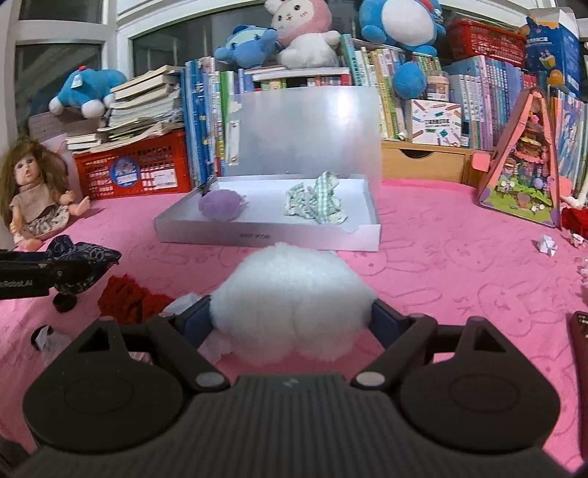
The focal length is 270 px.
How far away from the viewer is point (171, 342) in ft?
0.23

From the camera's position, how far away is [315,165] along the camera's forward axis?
0.53 metres

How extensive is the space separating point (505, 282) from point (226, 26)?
3.154 ft

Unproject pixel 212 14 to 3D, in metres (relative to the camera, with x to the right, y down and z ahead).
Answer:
(-0.258, -0.711, 0.625)

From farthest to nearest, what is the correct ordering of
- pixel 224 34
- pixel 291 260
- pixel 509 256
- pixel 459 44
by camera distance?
pixel 224 34
pixel 459 44
pixel 509 256
pixel 291 260

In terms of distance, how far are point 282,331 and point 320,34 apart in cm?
65.4

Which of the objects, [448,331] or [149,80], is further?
[149,80]

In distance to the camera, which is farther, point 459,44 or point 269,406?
point 459,44

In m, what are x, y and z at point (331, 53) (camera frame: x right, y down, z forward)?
(0.084, -0.415, 0.510)

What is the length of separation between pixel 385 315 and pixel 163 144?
60.3 cm

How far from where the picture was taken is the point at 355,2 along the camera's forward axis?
544 mm

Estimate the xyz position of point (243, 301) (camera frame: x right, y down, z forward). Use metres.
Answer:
(-0.022, 0.027, 0.117)

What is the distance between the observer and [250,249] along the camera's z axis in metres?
0.34

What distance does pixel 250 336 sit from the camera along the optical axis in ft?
0.37

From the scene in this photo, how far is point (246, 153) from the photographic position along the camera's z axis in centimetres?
54.5

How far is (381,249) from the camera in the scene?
0.32 m

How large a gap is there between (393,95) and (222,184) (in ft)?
1.41

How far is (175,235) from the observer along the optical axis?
0.35 meters

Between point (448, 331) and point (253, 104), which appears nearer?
point (448, 331)

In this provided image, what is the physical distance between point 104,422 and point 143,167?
2.193 feet

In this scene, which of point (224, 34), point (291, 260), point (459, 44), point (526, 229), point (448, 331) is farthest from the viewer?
point (224, 34)

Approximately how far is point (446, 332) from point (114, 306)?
224 millimetres

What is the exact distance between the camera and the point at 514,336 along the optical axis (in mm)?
173
